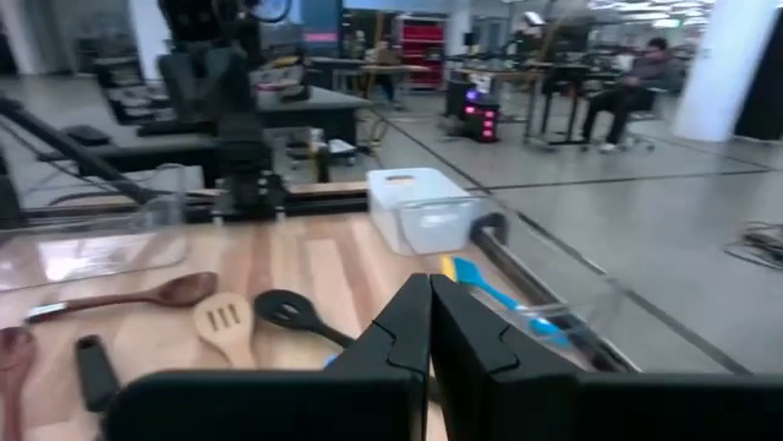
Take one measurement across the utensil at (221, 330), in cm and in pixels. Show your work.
Real span: about 5.6 cm
Edge pixels: (198, 332), (250, 329)
Span in pixels = sqrt((250 - 198)^2 + (332 - 329)^2) = 52 px
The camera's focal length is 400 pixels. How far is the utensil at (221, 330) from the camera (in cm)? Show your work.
Depth = focal length * real span / span in pixels = 400 * 5.6 / 52 = 43.1 cm
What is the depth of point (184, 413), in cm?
3.5
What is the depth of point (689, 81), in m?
4.911
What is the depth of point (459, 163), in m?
4.094
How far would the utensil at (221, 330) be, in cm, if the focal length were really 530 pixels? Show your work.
Depth = focal length * real span / span in pixels = 530 * 5.6 / 52 = 57.1 cm
